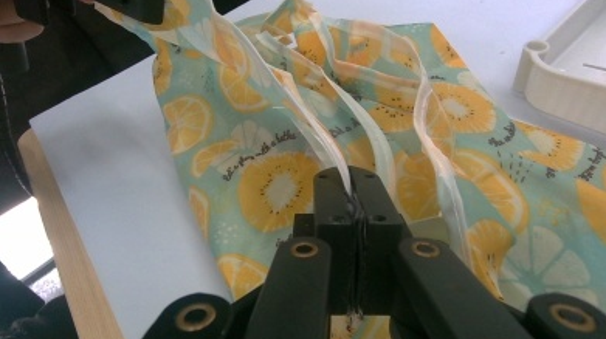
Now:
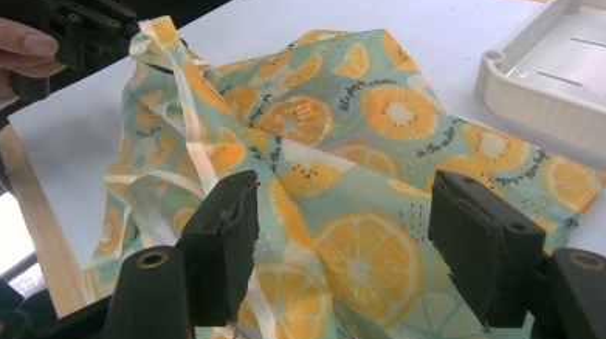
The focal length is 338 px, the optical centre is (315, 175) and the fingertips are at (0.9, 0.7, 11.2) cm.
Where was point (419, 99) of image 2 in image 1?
[472, 95]
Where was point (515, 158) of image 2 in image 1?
[567, 158]
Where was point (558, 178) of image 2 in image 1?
out of view
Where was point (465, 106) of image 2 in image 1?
[504, 102]
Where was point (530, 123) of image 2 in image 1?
[580, 119]
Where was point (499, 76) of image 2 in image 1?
[545, 69]
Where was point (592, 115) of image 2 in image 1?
out of view
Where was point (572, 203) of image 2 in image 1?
out of view
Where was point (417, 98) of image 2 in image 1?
[470, 94]
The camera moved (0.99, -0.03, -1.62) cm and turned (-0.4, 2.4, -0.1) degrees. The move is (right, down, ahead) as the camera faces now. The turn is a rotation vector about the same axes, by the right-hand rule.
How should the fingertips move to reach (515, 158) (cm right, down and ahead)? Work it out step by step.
Same point in image 1: (567, 158)
Lens distortion: small
Corrected for the turn = (567, 158) rotated by (0.4, -2.4, 0.1) degrees = (546, 157)
Parallax in x = 546 - 515 = 31 px
Pixels from centre = 546 - 315 = 231 px
Depth = (focal length * move right - pixels from centre * move ahead) / parallax = (338 * 0.99 - 231 * (-1.62)) / 31 = (334.62 - (-374.22)) / 31 = 708.84 / 31 = 22.9 cm
Right of the camera = (x - centre x) * depth / focal length = (515 - 315) * 22.9 / 338 = 13.6 cm
Down from the camera = (y - centre y) * depth / focal length = (158 - 175) * 22.9 / 338 = -1.2 cm
Offset = (right, down, depth) - fingertips = (13.6, -1.2, 22.9) - (0.9, 0.7, 11.2) = (12.7, -1.9, 11.7) cm
Between the fingers? no
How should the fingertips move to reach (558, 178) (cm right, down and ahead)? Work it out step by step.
Same point in image 1: out of view, so can't triangulate
Depth ≈ 20.9 cm
Right of the camera ≈ 15.2 cm
Down from the camera ≈ 0.2 cm
Offset = (right, down, depth) - fingertips = (15.2, 0.2, 20.9) - (0.9, 0.7, 11.2) = (14.3, -0.5, 9.7) cm
Between the fingers? no
